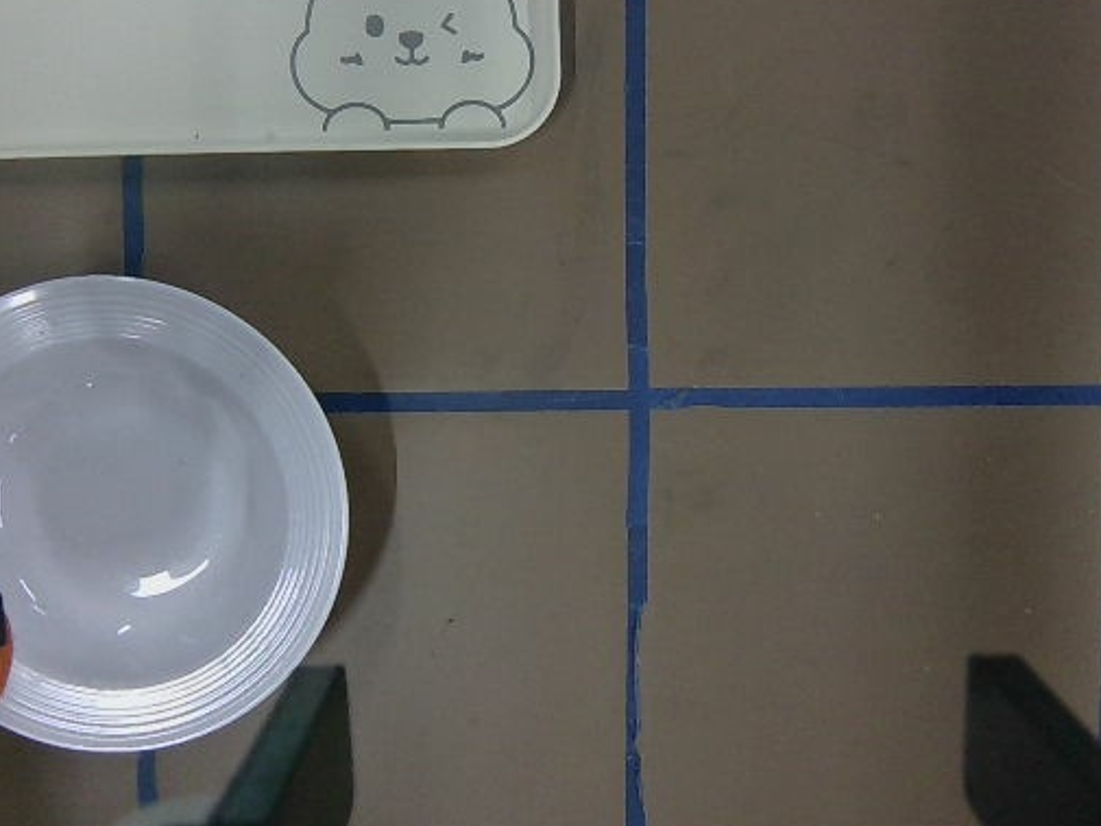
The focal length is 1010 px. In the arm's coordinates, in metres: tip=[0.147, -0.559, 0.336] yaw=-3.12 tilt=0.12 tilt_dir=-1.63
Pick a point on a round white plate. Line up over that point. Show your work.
Round white plate: at (103, 447)
Going straight down, the gripper lands at: (597, 443)
Offset right in the image ≈ -0.239 m
Offset up in the image ≈ 0.005 m
Image right, in the arm's axes = (cos(yaw), sin(yaw)) = (cos(-3.12), sin(-3.12)) = (-1.000, -0.022)
Image up, in the arm's axes = (-sin(yaw), cos(yaw)) = (0.022, -1.000)
Move = offset right × image right + offset up × image up = -0.239 × (-1.000, -0.022) + 0.005 × (0.022, -1.000) = (0.239, 0.000) m
Target = tip + move = (0.147, -0.559) + (0.239, 0.000) = (0.386, -0.559) m
Length of the move = √(0.239² + 0.000²) = 0.239 m
Lined up before moving (within 0.02 m)? 0.239 ≥ 0.02, so no
